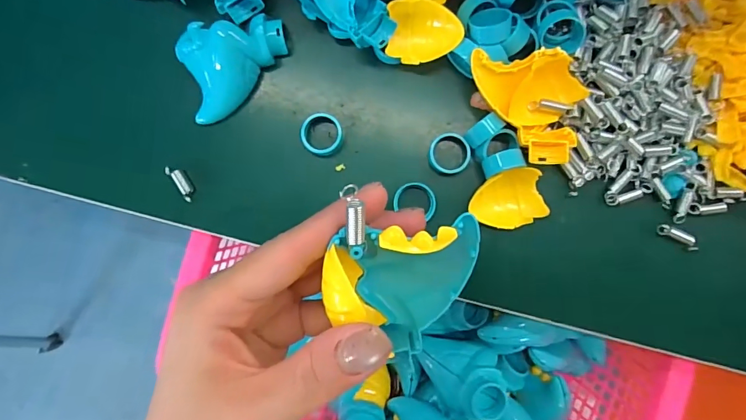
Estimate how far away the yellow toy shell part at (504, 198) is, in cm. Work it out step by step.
Opposite edges: (467, 207), (549, 207)
Physical span ≈ 4.9 cm
Span in the image = 549 − 467 = 82 px
Focal length ≈ 430 px
Distance = focal length × physical span / span in the image = 430 × 4.9 / 82 = 25.7 cm
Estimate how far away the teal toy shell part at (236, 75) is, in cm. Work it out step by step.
Opposite edges: (174, 52), (288, 52)
Physical span ≈ 7.0 cm
Span in the image = 288 − 174 = 114 px
Distance = focal length × physical span / span in the image = 430 × 7.0 / 114 = 26.4 cm
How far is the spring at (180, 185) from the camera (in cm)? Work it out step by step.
Opposite edges: (165, 167), (190, 202)
Physical span ≈ 2.7 cm
Span in the image = √((190 − 165)² + (202 − 167)²) = 43 px
Distance = focal length × physical span / span in the image = 430 × 2.7 / 43 = 27.0 cm
